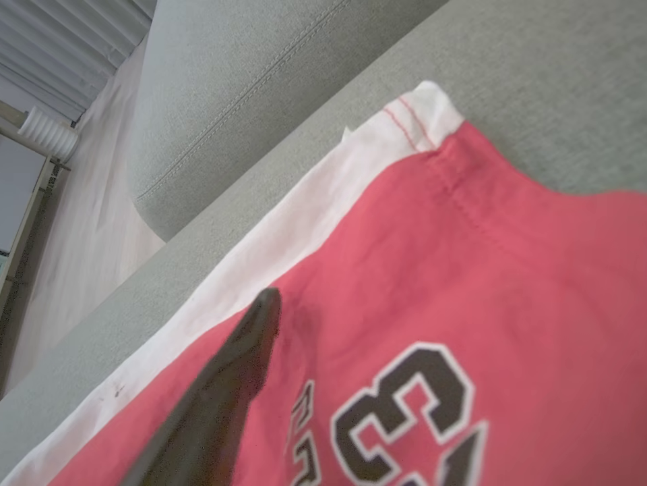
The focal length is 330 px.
Out of the spot at (27, 278) and the spot at (112, 278), closest to the camera is the spot at (112, 278).
The z-distance from the camera to the spot at (56, 232) is 2.13 metres.
Between the spot at (27, 278) and the spot at (116, 76), the distance is 1.88 metres.
